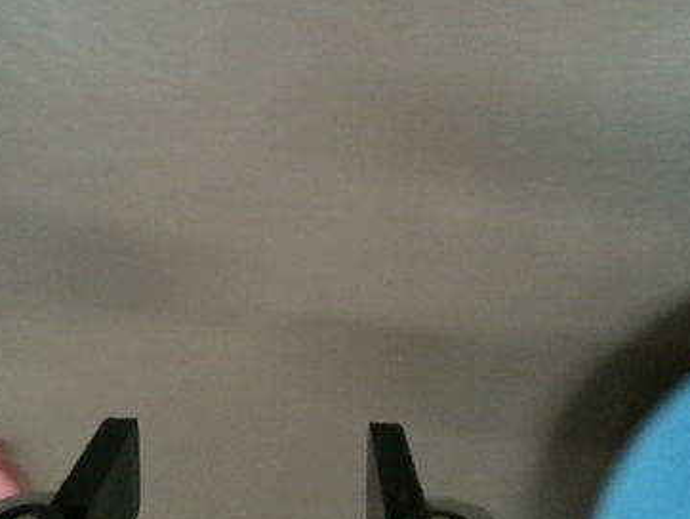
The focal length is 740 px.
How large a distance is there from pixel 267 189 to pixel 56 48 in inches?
3.36

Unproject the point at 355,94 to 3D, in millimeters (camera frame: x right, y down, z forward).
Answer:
(3, -55, 242)

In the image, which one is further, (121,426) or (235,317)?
(235,317)

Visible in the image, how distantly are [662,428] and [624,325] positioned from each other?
3.5 centimetres

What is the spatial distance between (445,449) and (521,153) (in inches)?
4.33

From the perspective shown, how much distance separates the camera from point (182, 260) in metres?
0.257

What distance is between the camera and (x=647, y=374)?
0.269 meters

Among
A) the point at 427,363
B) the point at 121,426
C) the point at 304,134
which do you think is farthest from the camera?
the point at 427,363

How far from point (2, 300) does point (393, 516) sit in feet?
0.621

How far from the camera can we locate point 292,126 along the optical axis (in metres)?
0.244

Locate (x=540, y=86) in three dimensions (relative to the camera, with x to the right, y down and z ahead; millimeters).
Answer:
(63, -57, 242)

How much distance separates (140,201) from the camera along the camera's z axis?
0.251m

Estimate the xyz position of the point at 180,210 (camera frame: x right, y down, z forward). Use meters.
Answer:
(-0.057, -0.017, 0.252)

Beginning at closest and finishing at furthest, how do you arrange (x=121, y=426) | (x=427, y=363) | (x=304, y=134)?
1. (x=121, y=426)
2. (x=304, y=134)
3. (x=427, y=363)

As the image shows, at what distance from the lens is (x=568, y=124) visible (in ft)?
0.804

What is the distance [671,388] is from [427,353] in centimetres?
8.7

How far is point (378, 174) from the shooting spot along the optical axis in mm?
249

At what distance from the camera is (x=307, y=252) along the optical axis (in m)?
0.256

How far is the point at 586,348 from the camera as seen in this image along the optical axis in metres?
0.266

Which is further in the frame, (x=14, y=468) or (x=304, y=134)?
(x=14, y=468)

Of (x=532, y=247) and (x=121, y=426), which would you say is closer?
(x=121, y=426)

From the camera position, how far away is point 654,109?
0.244 m

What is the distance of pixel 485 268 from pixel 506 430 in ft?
0.201
